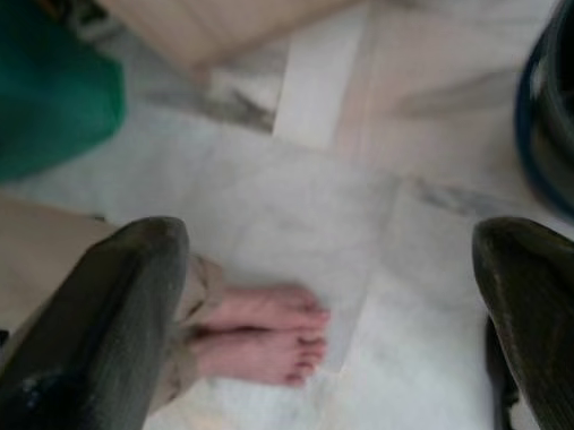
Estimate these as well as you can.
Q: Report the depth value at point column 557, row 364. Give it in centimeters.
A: 7.1
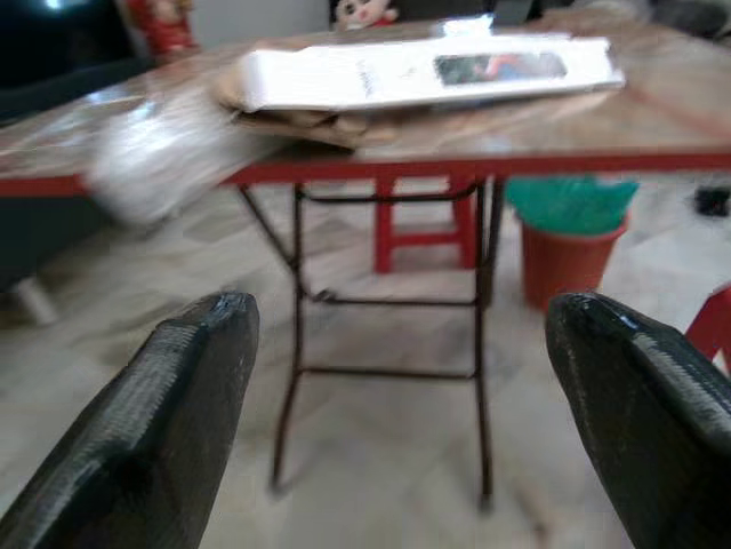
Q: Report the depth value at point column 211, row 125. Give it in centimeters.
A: 32.6
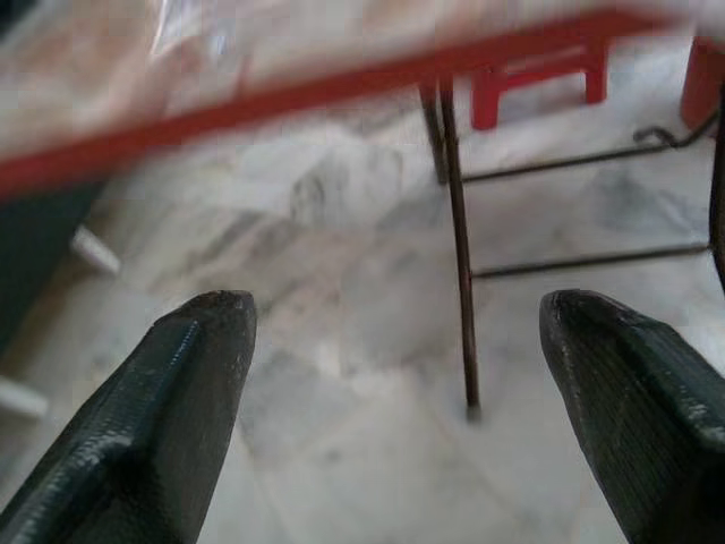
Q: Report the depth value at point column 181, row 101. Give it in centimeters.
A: 16.7
